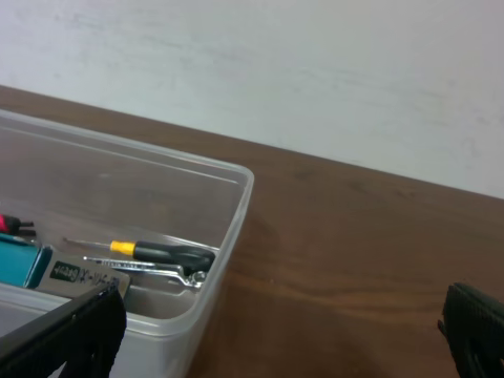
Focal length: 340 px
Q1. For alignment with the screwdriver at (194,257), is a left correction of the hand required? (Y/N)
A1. Y

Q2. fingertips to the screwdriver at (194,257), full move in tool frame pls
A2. Left: 8.0 centimetres / down: 12.4 centimetres / forward: 19.4 centimetres

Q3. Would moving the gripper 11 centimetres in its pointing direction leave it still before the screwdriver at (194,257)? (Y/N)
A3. Y

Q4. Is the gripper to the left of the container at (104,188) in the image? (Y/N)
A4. N

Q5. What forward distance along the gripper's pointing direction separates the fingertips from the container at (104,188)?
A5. Around 24.2 centimetres

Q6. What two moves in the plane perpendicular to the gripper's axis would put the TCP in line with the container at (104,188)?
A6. Left: 17.8 centimetres / down: 7.4 centimetres

